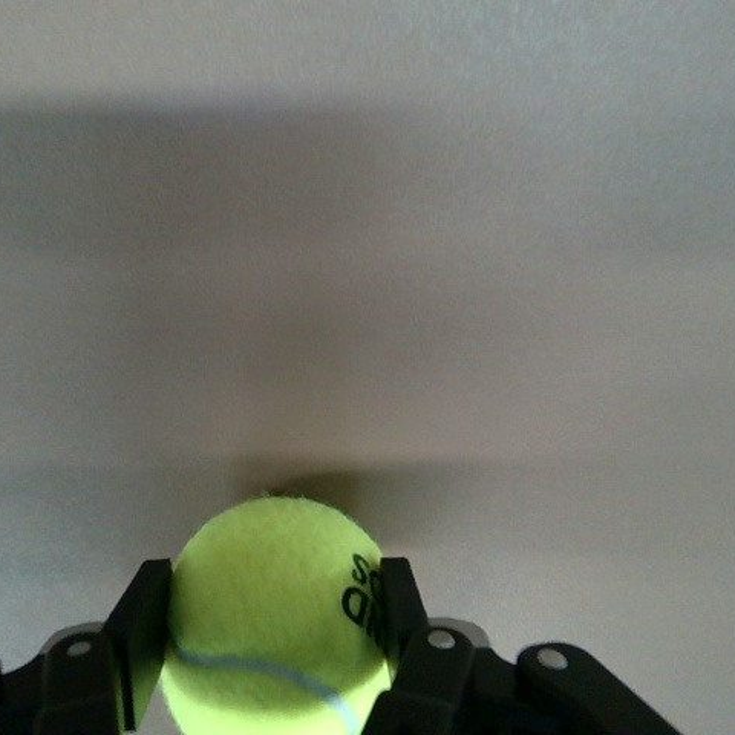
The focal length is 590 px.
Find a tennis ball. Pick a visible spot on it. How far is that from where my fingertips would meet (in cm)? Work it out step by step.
Where the fingertips would meet: pixel (275, 585), depth ≈ 16.4 cm
Tennis ball: pixel (274, 619), depth ≈ 12.7 cm
Ahead = object depth - fingertip depth = 12.7 - 16.4 = -3.7 cm
Right of the fingertips ≈ 0.2 cm
Down from the fingertips ≈ -0.6 cm
Total distance = sqrt(ahead^2 + right^2 + down^2) = sqrt((-3.7)^2 + 0.2^2 + (-0.6)^2) = 3.8 cm
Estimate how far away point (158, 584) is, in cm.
14.3
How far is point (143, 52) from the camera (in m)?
0.126
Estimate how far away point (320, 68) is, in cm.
12.7
